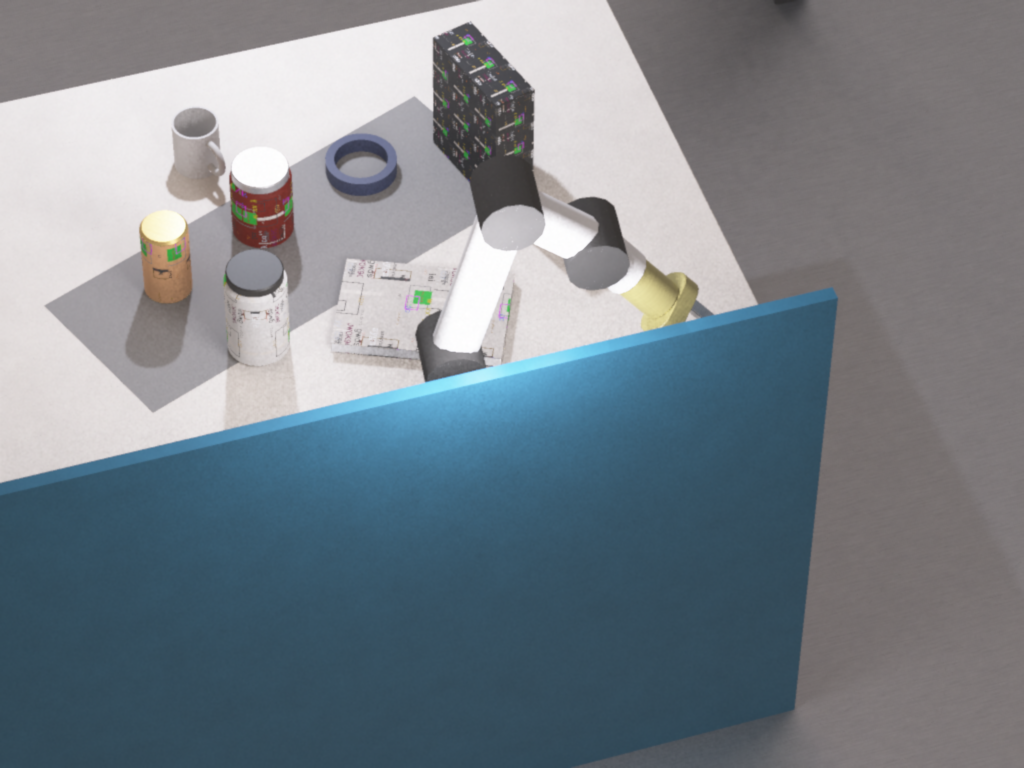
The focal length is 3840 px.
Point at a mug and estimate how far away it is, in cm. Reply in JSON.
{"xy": [197, 143], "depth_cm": 533.9}
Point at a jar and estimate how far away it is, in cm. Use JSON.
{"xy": [261, 198], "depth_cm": 522.2}
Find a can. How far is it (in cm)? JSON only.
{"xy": [165, 256], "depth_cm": 515.6}
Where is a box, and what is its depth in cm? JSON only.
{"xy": [479, 101], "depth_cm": 524.2}
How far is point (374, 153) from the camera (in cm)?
542.6
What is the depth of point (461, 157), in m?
5.38
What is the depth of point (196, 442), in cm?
475.0
